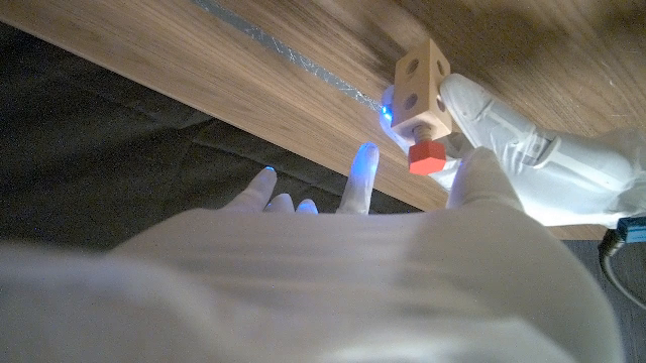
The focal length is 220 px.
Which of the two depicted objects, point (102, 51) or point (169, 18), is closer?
point (169, 18)

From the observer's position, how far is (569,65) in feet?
0.717

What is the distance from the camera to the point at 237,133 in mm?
485

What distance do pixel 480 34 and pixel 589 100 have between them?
0.156m

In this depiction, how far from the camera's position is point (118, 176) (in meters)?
0.387

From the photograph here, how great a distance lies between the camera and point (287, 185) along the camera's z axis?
1.731 feet

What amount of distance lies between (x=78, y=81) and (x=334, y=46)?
44.4cm

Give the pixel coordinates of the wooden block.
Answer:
[421,83]

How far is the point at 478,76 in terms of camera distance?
0.249 metres

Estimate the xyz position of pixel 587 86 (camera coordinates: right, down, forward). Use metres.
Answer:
(0.270, -0.099, 0.233)

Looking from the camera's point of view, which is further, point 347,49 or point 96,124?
point 96,124

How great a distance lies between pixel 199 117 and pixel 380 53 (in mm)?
379

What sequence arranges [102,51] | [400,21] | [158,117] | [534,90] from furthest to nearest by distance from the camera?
[158,117], [102,51], [534,90], [400,21]

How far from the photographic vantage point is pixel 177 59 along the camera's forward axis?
1.091 ft

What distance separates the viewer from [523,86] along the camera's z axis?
24.9 cm

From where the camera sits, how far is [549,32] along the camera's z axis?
0.646ft

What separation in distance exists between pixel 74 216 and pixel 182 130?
0.673 ft

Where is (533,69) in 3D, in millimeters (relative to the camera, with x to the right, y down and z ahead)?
(210, -113, 229)

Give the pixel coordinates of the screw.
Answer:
[427,149]
